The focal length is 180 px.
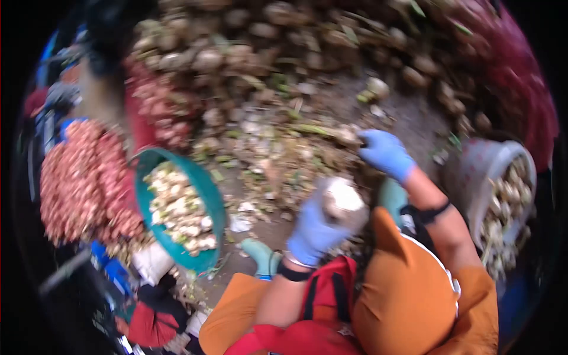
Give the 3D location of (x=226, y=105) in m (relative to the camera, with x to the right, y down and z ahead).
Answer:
(-0.175, -0.207, 0.454)

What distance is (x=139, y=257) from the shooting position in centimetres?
86.5

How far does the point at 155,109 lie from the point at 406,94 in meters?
0.74

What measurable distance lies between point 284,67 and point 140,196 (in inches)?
32.43

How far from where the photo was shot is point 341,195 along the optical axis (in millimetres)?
244

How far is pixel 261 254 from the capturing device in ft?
2.15

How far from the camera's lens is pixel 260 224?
65.7 cm

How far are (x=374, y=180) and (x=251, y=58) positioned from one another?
1.400ft

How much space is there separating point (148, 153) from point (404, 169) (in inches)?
39.99

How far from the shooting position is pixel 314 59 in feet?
1.23

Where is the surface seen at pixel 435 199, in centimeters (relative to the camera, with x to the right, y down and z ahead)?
(26.3, 3.7, 24.7)

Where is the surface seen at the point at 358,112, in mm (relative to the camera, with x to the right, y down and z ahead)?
(188, -183, 446)

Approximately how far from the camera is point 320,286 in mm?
370

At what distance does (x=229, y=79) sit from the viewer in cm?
38.3

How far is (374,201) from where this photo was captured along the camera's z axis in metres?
0.47

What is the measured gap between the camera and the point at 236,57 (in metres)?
0.29

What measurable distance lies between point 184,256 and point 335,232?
0.77 meters

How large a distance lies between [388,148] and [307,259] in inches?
10.11
